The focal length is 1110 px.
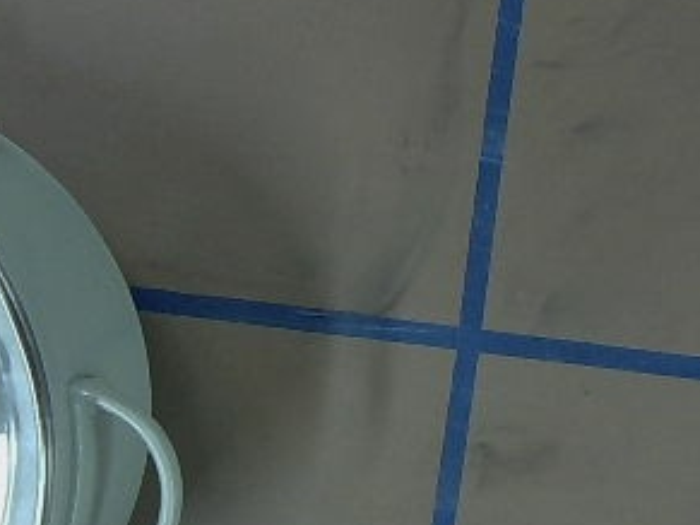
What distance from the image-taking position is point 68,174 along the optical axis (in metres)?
0.48

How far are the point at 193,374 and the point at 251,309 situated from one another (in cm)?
3.7

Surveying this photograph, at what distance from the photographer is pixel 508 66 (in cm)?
46.5

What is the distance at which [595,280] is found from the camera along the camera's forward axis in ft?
1.53

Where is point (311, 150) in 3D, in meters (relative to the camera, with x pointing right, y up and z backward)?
(-0.016, 0.047, -0.473)

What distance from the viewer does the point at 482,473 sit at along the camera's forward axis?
1.551 ft

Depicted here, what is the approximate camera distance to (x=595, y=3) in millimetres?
461

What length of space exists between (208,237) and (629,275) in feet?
0.59

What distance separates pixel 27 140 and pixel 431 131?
16.7cm

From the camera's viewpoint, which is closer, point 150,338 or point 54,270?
point 54,270

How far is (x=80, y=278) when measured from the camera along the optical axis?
0.39 m

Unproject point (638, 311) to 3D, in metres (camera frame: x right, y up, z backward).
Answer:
(0.123, -0.021, -0.465)

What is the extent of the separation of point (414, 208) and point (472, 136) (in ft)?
0.13

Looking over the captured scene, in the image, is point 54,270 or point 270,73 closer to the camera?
point 54,270

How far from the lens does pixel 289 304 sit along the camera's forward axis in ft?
1.56

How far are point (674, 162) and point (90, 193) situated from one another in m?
0.24

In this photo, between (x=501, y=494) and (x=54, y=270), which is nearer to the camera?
(x=54, y=270)

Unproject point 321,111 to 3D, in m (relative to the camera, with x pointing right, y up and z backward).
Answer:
(-0.011, 0.062, -0.472)

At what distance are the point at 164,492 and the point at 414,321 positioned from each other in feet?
0.49

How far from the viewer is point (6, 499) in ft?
1.18

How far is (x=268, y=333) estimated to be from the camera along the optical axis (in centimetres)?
47.7
